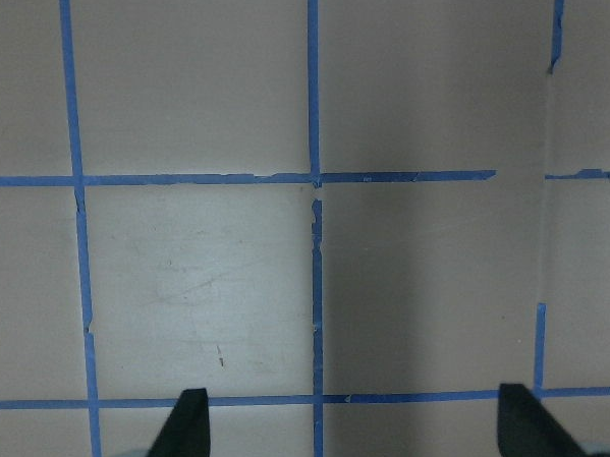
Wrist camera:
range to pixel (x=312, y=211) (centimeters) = 48.5
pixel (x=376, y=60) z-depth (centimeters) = 46.5
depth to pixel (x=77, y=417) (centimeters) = 51.2
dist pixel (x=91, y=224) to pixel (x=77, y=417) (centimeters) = 21.1
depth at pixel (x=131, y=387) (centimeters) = 50.8
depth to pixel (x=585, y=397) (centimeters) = 51.5
